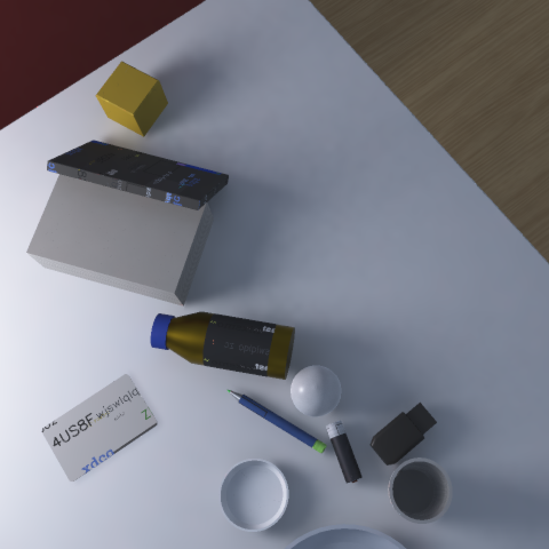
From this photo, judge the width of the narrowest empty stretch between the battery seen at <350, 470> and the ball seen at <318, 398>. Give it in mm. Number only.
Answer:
9
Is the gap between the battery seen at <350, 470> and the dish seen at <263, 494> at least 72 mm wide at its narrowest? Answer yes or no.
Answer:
no
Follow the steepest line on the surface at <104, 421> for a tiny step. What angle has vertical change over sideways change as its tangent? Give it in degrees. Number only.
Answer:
0
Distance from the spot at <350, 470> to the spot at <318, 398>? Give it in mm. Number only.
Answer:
67
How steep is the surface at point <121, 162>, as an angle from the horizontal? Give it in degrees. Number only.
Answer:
49
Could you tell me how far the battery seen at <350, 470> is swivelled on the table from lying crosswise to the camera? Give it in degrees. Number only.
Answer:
71
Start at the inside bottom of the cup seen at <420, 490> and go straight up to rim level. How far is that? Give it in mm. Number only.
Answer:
56
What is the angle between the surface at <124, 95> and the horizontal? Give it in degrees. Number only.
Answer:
0
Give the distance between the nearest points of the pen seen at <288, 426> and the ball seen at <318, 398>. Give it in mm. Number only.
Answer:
15
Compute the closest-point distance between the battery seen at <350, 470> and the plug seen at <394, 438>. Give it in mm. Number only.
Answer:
16
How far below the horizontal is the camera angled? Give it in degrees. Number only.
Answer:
72
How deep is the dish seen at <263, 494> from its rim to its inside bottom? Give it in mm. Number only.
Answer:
9
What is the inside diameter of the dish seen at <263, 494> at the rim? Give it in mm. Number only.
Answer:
54
